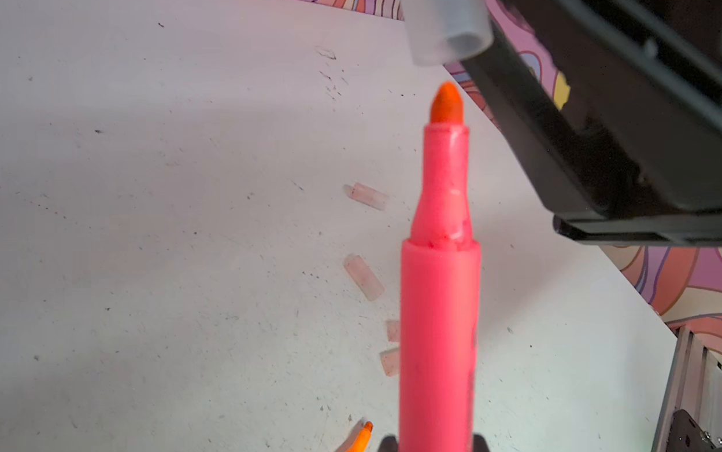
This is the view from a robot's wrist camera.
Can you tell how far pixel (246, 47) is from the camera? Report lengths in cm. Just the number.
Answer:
47.1
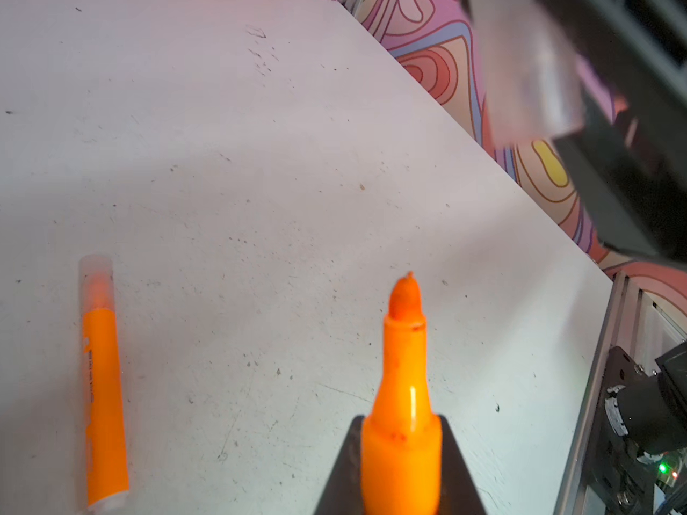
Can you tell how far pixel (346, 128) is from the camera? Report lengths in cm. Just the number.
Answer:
46.3
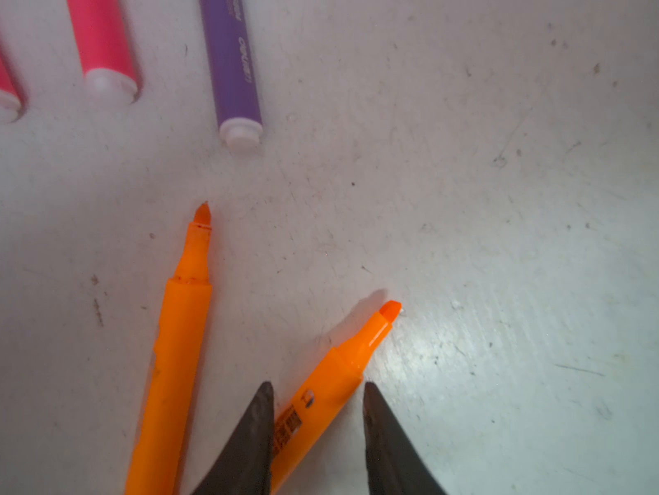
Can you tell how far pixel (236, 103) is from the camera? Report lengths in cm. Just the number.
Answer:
9.4
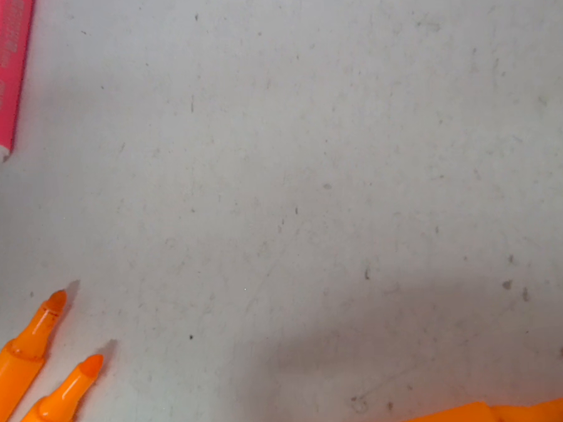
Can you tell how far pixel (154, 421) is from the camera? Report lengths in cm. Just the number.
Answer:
14.0
